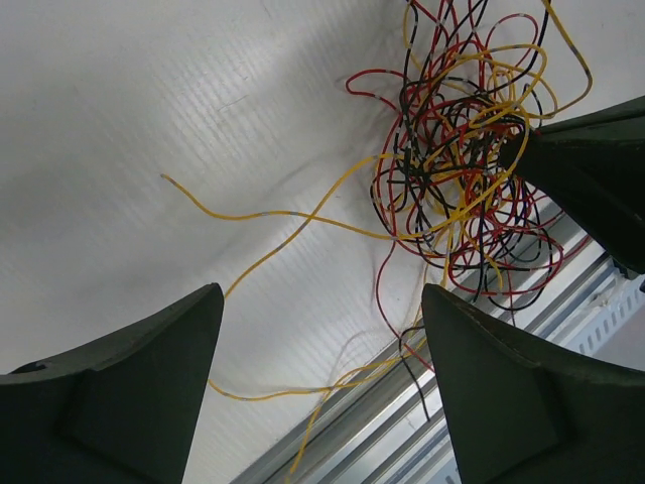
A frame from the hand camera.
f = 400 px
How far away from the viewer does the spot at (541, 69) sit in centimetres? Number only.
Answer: 22.8
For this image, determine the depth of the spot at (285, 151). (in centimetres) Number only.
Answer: 19.5
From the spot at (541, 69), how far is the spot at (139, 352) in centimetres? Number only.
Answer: 26.2
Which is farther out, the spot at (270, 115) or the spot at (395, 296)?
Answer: spot at (395, 296)
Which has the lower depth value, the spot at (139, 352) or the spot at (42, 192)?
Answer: spot at (139, 352)
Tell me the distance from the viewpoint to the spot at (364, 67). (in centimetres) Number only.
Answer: 19.8
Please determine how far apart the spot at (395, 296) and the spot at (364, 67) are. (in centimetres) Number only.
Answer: 13.5
